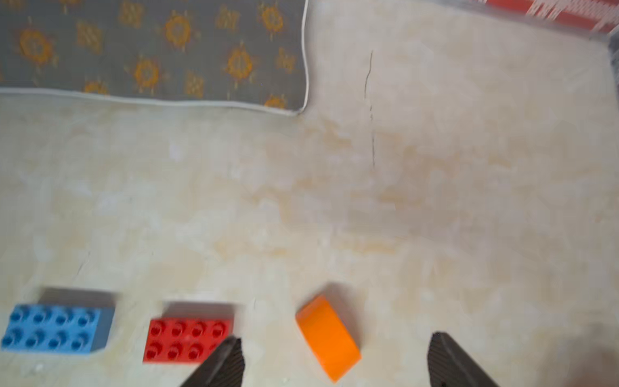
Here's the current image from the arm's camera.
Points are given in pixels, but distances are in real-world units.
Straight-line distance, point (426, 317) to point (198, 110): 31.9 centimeters.
Between point (117, 166) and point (537, 30), the more distant from the lens is point (537, 30).
Point (100, 164) is at a depth of 29.2 centimeters.
The depth of point (426, 317) is 26.4 centimeters.
The vector from point (604, 189) to point (117, 166) has a length of 56.9 centimeters.
